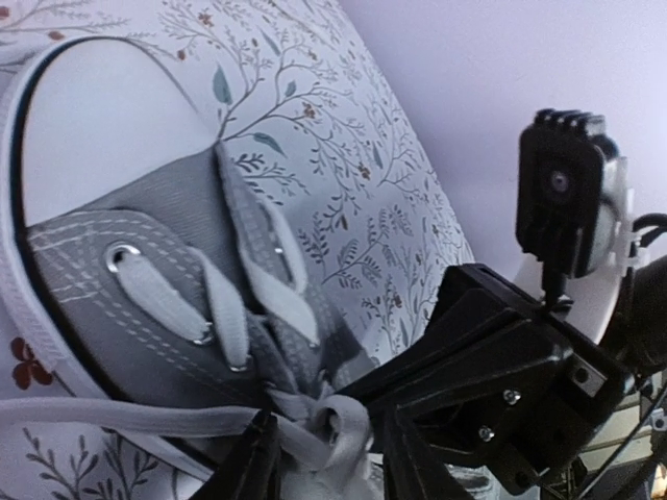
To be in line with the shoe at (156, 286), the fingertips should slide 4 centimetres to the left.
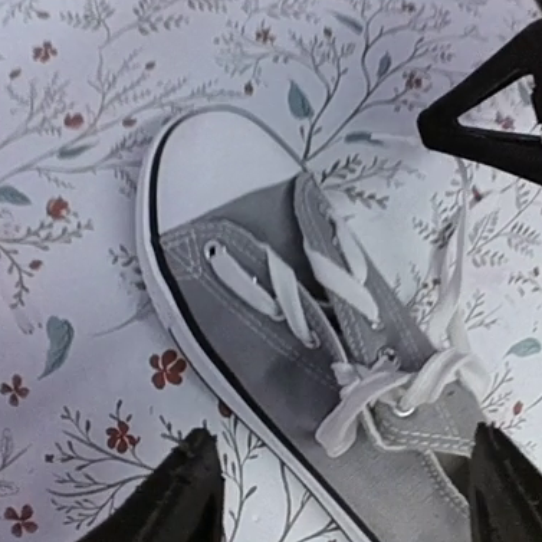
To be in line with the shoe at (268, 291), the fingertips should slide 3 centimetres to the left.
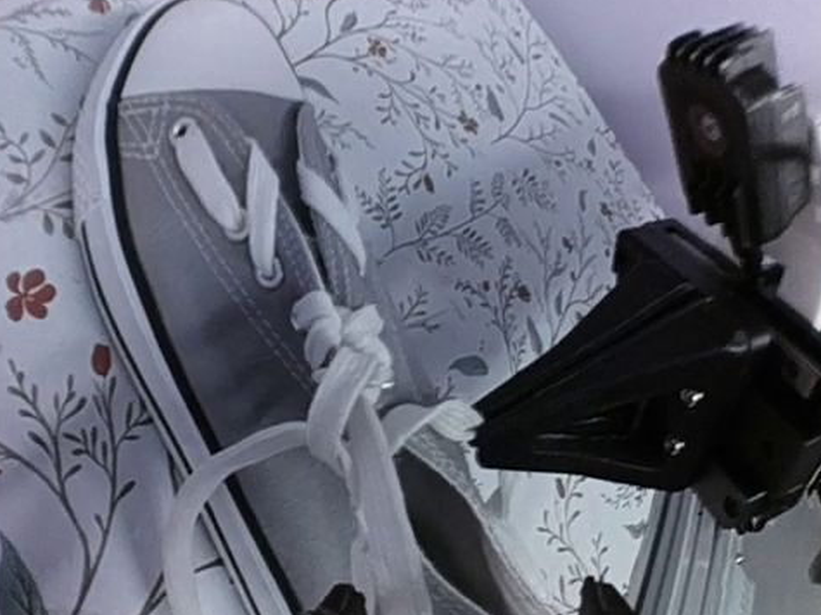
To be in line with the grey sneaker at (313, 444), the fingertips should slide 3 centimetres to the left.
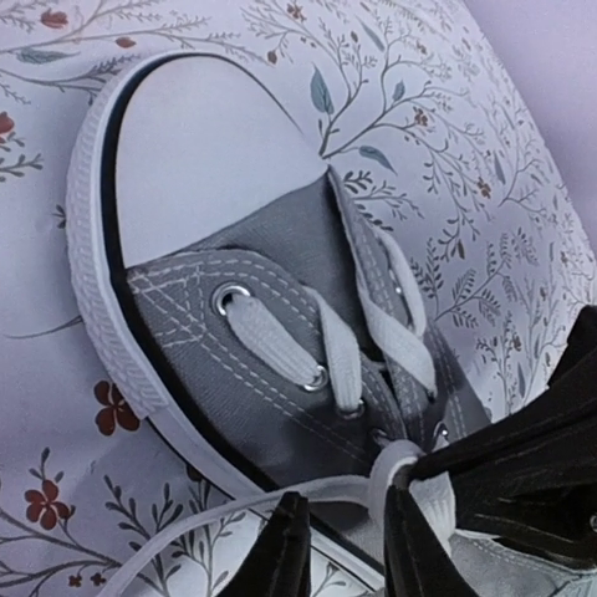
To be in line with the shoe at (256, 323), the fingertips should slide 2 centimetres to the left.
